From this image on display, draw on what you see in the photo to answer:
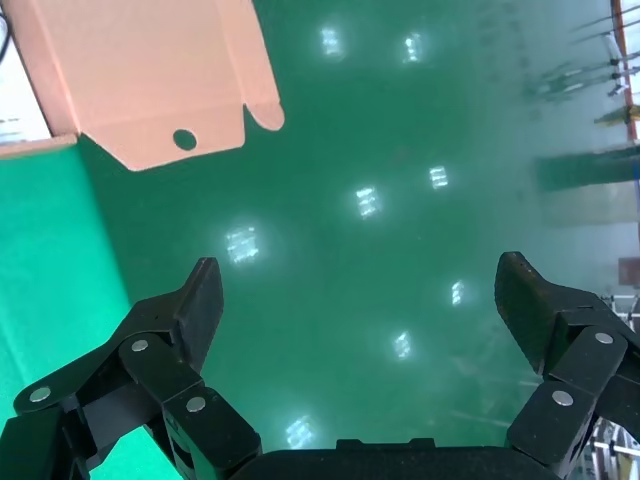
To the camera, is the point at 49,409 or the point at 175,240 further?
the point at 175,240

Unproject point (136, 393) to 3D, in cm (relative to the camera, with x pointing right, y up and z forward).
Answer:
(-4.2, -3.5, 9.9)

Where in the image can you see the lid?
(144, 70)

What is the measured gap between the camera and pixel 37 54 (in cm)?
38.8

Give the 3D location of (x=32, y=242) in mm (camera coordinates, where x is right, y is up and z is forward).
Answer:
(-256, -2, 392)

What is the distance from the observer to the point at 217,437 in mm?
76

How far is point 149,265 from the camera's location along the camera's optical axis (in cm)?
46.9

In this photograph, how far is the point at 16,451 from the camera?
0.075m

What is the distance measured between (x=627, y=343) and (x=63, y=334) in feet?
1.434

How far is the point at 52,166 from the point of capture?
40.7cm

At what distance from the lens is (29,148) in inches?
15.19

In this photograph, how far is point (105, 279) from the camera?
1.426ft

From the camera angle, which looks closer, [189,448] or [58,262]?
[189,448]

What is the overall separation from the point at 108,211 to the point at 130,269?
0.206 ft

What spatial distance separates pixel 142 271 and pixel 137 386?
15.45 inches

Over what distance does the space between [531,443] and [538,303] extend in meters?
0.056

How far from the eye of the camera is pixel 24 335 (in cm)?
38.1
